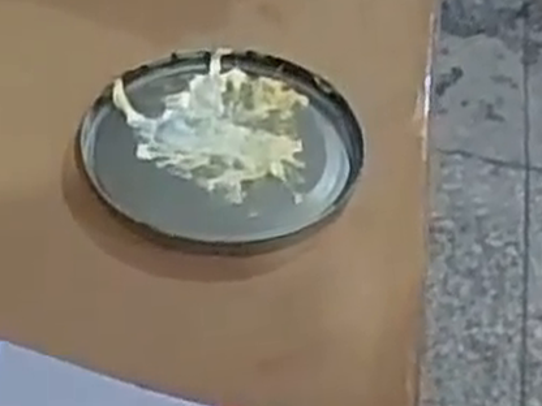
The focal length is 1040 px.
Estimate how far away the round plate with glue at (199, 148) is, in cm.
63.9
